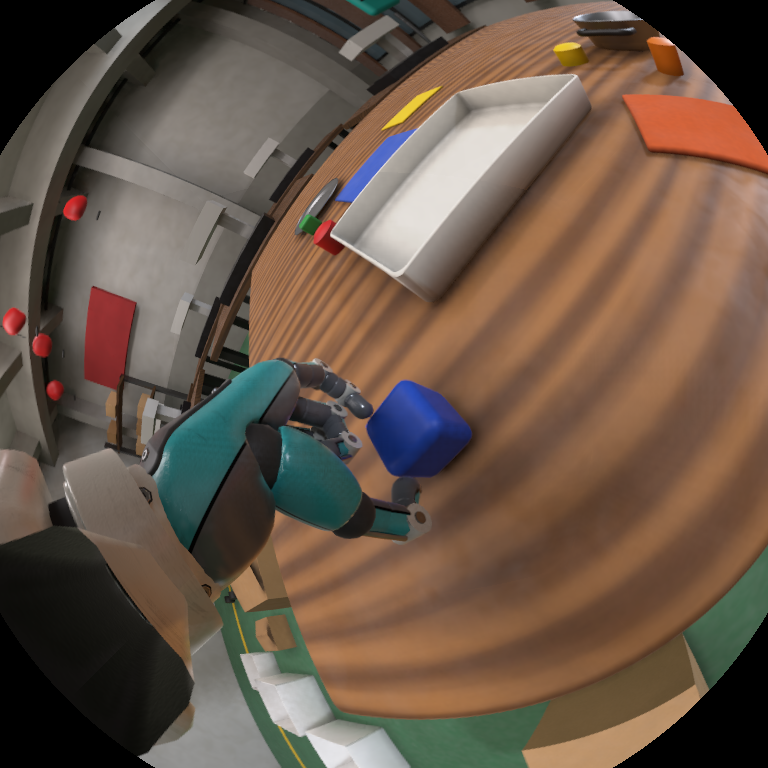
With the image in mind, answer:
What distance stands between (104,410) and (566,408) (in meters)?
6.947

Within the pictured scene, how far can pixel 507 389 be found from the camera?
11.4 cm

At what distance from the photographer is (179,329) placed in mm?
2286

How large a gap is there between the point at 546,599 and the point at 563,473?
0.054 m

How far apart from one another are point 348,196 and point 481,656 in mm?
500

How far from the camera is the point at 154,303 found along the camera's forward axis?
324.6 centimetres

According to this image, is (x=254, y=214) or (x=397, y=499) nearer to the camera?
(x=397, y=499)

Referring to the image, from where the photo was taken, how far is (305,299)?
32.7 centimetres

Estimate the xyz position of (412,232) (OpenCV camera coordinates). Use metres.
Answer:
(0.023, -0.124, 0.195)

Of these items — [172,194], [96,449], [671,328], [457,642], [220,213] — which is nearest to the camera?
[671,328]

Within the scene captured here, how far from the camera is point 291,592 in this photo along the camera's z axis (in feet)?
0.616

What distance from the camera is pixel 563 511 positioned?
0.080m

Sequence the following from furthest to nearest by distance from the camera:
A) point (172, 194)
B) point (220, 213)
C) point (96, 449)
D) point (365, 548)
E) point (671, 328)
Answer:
point (96, 449) > point (172, 194) > point (220, 213) > point (365, 548) > point (671, 328)

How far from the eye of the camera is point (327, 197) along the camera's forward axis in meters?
0.414

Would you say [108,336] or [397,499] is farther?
[108,336]

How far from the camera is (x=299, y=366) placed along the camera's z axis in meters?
0.093

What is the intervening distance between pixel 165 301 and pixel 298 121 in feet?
11.752

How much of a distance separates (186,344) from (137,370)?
133.8cm

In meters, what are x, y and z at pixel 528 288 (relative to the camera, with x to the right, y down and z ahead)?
(0.073, -0.048, 0.116)

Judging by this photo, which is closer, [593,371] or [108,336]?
[593,371]

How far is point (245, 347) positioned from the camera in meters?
4.178

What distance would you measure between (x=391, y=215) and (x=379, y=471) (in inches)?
9.06

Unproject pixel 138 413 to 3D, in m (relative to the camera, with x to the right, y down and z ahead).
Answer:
(-4.447, 0.534, 3.429)
